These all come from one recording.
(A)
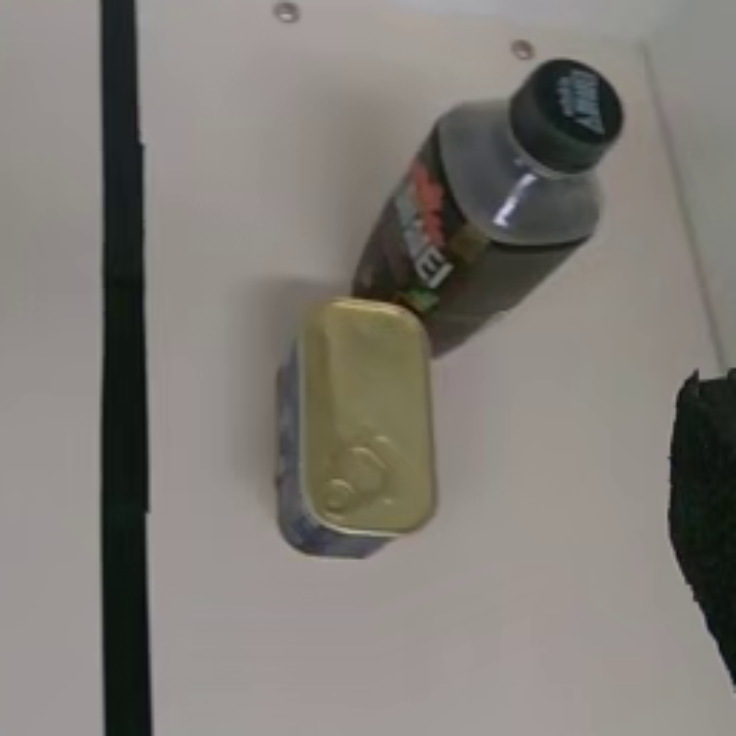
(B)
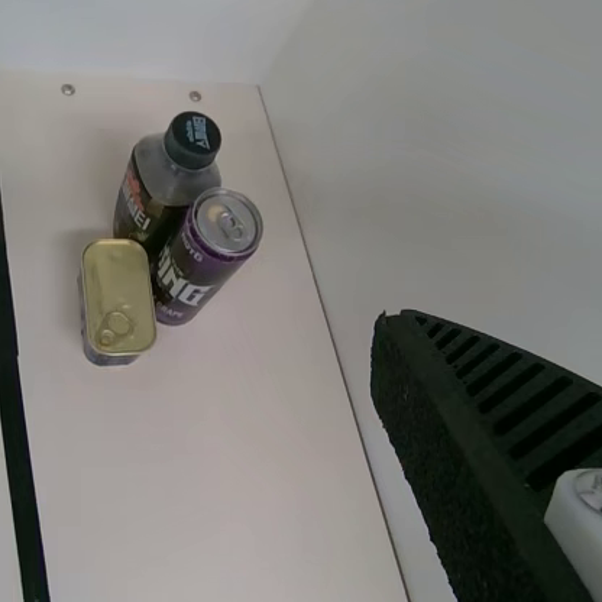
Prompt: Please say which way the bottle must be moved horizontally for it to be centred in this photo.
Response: Right.

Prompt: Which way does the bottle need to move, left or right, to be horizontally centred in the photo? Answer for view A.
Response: Left.

